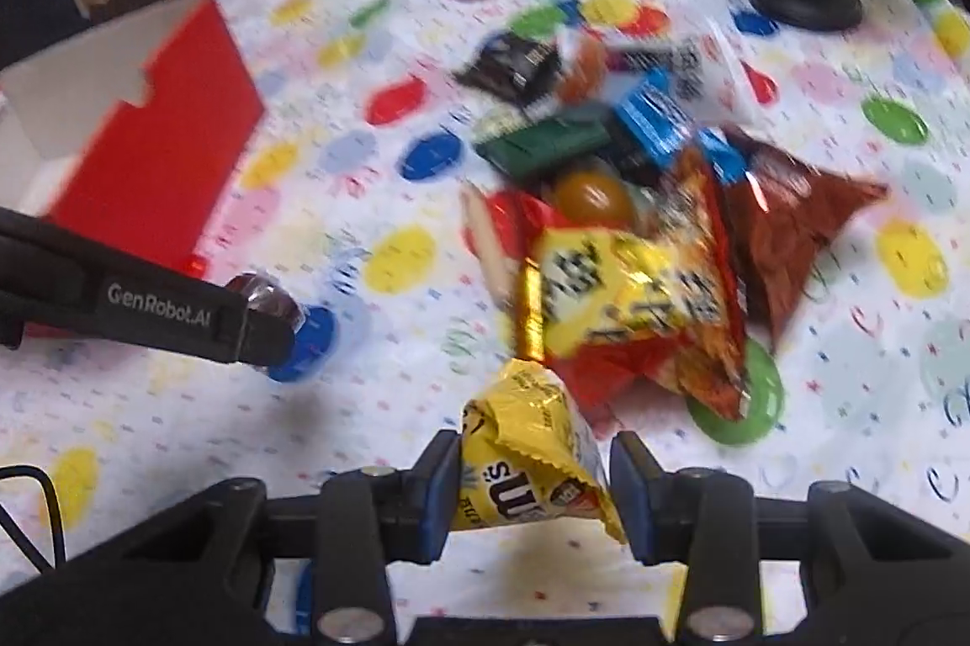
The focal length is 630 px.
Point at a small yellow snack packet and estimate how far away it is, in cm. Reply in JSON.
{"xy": [538, 456], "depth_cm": 12.4}
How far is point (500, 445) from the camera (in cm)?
12.7
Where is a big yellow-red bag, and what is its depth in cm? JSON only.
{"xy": [636, 288], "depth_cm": 21.6}
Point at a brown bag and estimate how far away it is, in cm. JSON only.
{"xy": [796, 223], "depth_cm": 25.5}
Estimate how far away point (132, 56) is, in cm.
38.0
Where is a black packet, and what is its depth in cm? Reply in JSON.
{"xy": [509, 63], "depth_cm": 38.0}
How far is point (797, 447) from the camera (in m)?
0.234
